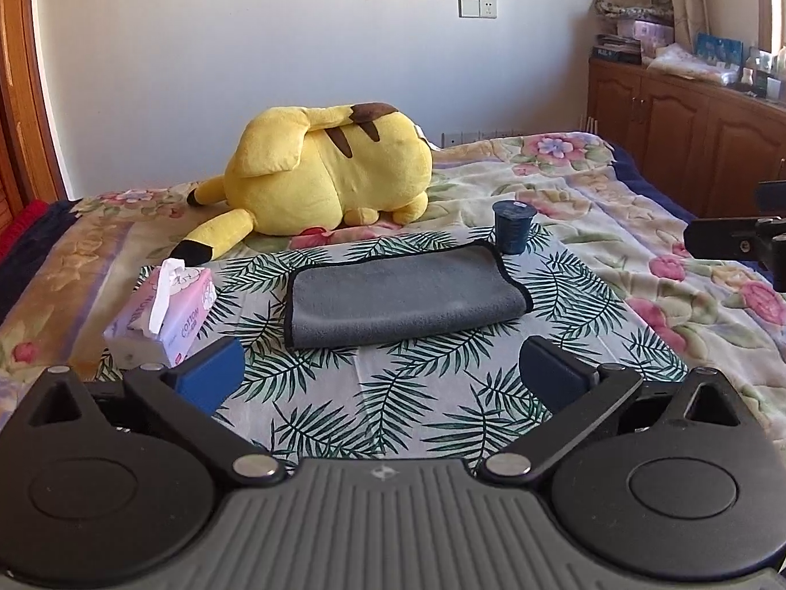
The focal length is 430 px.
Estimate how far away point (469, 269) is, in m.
0.578
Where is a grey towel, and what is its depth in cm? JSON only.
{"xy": [376, 300], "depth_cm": 52.3}
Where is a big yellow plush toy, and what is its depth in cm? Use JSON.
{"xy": [302, 168], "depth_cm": 71.3}
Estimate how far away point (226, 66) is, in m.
1.516
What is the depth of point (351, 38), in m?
1.557
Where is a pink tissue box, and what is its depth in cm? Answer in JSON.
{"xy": [133, 344], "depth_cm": 40.2}
